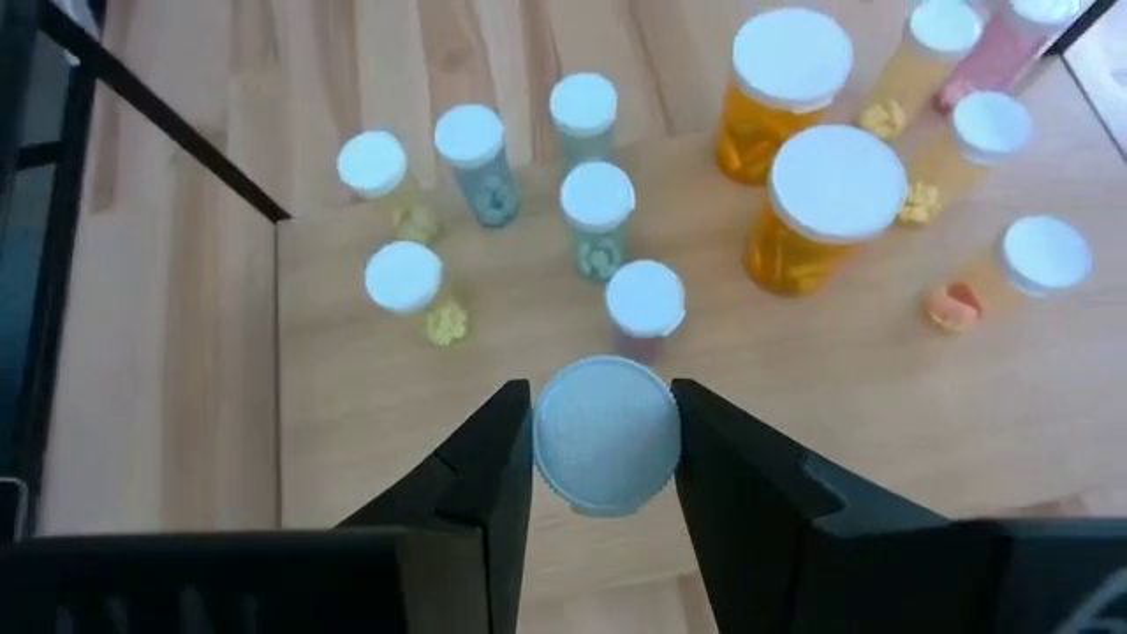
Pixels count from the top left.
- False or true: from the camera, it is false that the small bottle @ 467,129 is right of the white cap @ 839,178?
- True
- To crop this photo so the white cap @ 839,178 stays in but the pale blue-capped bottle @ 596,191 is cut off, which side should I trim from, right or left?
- Left
